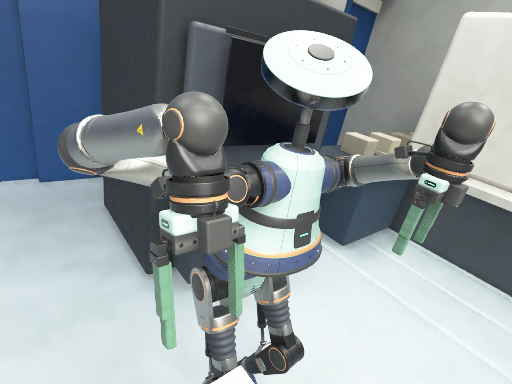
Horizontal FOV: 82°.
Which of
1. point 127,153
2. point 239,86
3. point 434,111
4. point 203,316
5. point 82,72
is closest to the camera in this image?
point 127,153

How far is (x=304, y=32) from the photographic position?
0.793 m

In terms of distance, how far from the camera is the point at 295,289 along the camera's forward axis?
2.146 m

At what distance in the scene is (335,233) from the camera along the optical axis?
2831 mm

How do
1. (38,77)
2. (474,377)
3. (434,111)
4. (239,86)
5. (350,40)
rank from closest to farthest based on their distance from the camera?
1. (239,86)
2. (474,377)
3. (350,40)
4. (38,77)
5. (434,111)

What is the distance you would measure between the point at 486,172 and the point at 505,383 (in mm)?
1794

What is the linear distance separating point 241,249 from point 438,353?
2.117 m

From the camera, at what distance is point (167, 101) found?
5.081ft

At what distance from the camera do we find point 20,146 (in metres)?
2.682

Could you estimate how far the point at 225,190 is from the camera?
0.311 metres

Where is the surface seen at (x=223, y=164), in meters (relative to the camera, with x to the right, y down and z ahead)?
(-0.036, -0.030, 0.325)

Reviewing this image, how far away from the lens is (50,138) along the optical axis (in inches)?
106.82

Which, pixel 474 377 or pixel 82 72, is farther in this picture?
pixel 82 72

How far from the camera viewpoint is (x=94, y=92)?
109.16 inches

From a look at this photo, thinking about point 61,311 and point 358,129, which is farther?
point 358,129

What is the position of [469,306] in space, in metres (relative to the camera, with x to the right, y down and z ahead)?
(1.686, 0.904, 2.341)

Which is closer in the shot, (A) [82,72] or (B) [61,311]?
(B) [61,311]

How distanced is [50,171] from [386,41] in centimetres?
501.2

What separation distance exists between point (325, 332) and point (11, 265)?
78.87 inches

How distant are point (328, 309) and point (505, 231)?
1800 mm

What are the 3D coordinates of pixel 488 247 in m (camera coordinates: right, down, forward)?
(2.090, 0.499, 2.666)

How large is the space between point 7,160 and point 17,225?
844 millimetres

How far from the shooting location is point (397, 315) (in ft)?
6.898
